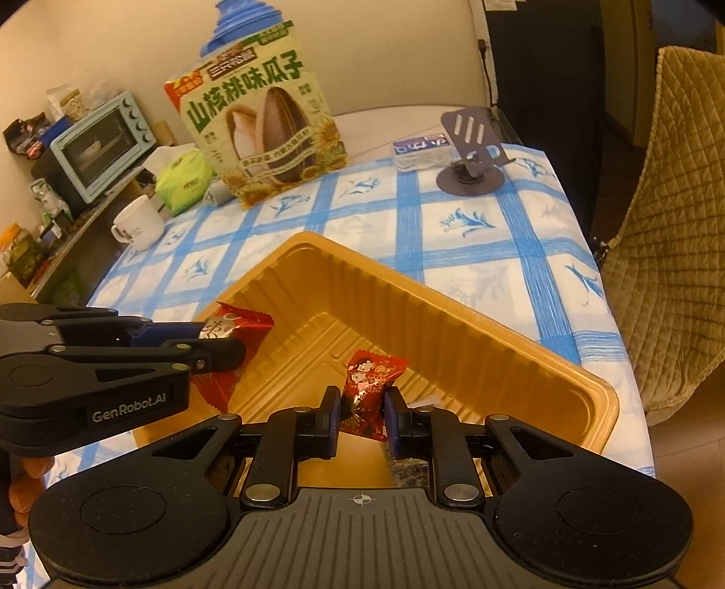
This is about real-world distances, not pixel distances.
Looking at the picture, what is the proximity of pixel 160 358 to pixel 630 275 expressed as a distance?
0.832 m

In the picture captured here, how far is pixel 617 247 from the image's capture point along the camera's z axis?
2.059 feet

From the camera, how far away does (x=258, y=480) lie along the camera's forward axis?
0.060m

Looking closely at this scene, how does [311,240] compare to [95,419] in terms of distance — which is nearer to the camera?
[95,419]

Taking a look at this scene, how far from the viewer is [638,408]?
17.4 cm

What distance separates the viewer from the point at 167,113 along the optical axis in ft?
3.413

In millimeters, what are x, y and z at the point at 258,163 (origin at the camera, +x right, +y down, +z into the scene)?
(-150, -220, 448)

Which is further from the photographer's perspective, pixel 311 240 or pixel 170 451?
pixel 311 240

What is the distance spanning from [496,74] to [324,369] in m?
0.748

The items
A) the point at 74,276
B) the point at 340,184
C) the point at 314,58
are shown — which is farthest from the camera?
the point at 74,276

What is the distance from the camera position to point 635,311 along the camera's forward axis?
0.531m

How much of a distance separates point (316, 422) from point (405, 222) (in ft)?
1.001

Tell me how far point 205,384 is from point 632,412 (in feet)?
0.915

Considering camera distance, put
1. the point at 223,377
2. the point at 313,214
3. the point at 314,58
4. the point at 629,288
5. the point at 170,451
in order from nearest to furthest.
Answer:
the point at 170,451
the point at 223,377
the point at 313,214
the point at 629,288
the point at 314,58

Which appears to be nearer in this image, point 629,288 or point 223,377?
point 223,377

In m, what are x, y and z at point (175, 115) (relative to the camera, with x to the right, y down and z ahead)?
(-0.756, -0.807, 1.056)

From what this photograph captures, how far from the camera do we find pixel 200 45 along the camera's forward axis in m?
0.818

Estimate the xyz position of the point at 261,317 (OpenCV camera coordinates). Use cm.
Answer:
(-6.1, 0.3, 20.3)

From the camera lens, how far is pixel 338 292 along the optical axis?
275mm

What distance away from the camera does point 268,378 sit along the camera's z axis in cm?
27.7

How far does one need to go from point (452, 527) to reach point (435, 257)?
28.8cm

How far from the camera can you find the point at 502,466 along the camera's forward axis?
0.234 ft

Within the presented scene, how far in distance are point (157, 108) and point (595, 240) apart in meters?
1.547
